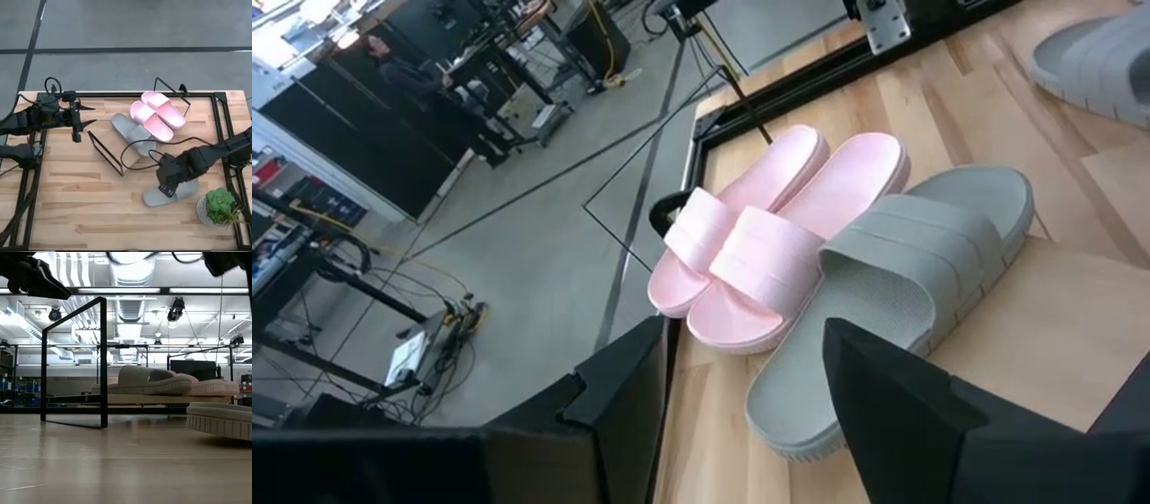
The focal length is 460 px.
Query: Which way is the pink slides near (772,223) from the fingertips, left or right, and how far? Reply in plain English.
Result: 4.5 cm to the right or so.
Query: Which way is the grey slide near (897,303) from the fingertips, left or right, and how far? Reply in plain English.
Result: 13.8 cm to the right or so.
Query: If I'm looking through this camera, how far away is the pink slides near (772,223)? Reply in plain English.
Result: Somewhere near 38.4 cm.
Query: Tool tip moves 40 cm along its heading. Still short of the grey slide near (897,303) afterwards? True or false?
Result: False
